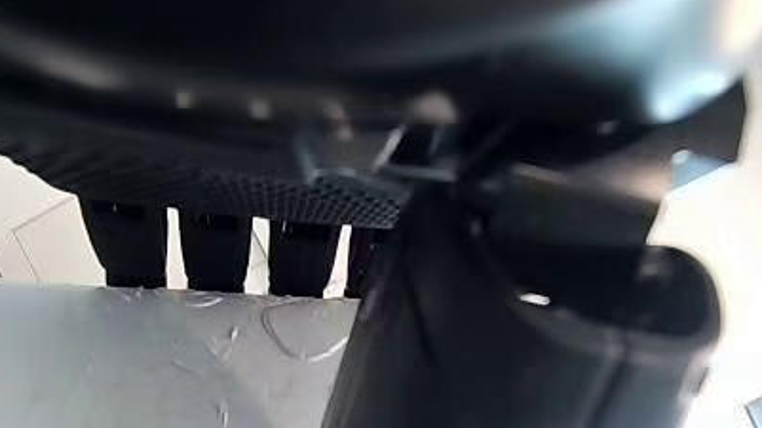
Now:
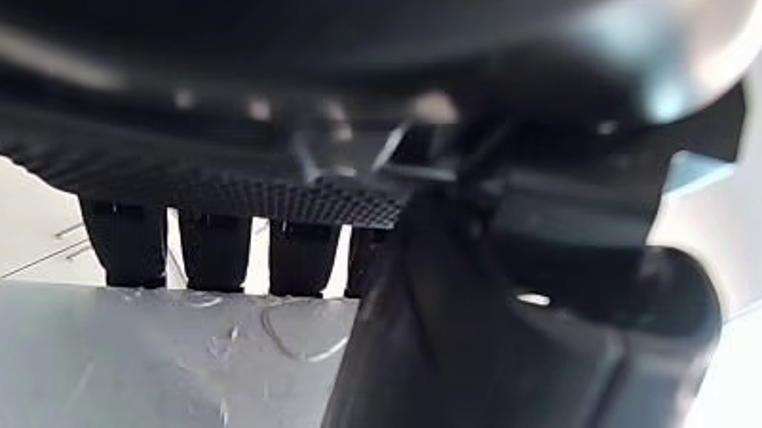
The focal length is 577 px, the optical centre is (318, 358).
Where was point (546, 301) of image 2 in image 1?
on the gripper
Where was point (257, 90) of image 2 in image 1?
on the gripper
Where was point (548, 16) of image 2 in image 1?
on the gripper
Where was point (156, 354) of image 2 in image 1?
moved
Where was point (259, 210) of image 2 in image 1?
on the gripper
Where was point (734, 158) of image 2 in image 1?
on the gripper
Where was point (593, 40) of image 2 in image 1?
on the gripper
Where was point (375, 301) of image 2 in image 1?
on the gripper
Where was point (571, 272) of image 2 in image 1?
on the gripper
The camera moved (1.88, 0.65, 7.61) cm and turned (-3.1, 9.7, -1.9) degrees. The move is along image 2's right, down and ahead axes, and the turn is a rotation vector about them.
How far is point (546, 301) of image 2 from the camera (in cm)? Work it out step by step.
Match in image 1: it moves with the camera, so can't triangulate
Depth ≈ 5.0 cm
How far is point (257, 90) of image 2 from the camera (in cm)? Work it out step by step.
Match in image 1: it moves with the camera, so can't triangulate
Depth ≈ 4.6 cm
